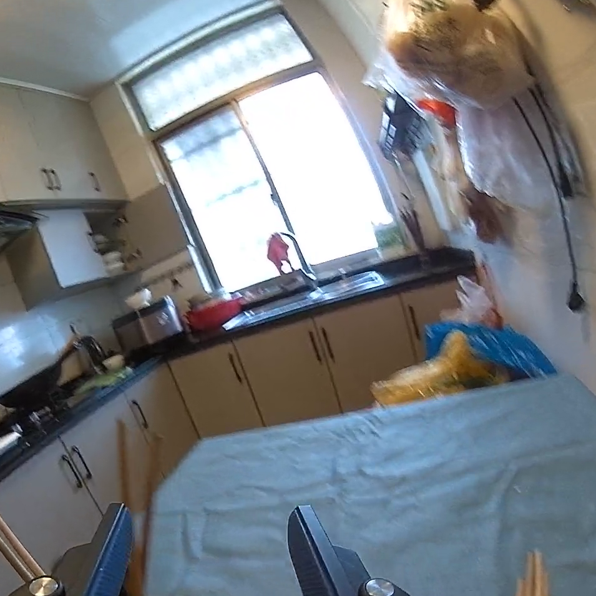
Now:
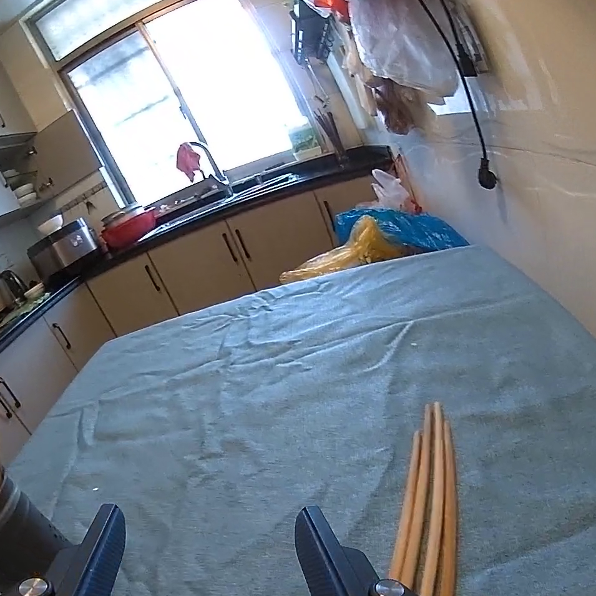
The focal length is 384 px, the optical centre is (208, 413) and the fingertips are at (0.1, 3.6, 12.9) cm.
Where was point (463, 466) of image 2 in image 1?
out of view
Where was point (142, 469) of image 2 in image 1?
[262, 594]
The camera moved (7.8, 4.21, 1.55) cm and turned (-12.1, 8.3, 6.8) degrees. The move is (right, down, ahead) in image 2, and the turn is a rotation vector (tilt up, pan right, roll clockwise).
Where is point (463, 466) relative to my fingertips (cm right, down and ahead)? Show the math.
Same point in image 1: out of view, so can't triangulate
Estimated depth ≈ 21.1 cm
Right of the camera ≈ 16.9 cm
Down from the camera ≈ 3.5 cm
From the fingertips = (right, down, depth) − fingertips = (16.9, 3.5, 21.1) − (0.1, 3.6, 12.9) = (16.8, -0.1, 8.2) cm
Would closing now pinch that exact spot? no
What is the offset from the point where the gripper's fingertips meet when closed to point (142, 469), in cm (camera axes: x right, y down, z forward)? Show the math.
Same point in image 1: (262, 594)
Lens distortion: too large to triangulate
Estimated depth ≈ 35.5 cm
Right of the camera ≈ -6.2 cm
Down from the camera ≈ 5.3 cm
From the fingertips = (right, down, depth) − fingertips = (-6.2, 5.3, 35.5) − (0.1, 3.6, 12.9) = (-6.3, 1.7, 22.6) cm
Would closing now pinch that exact spot? no
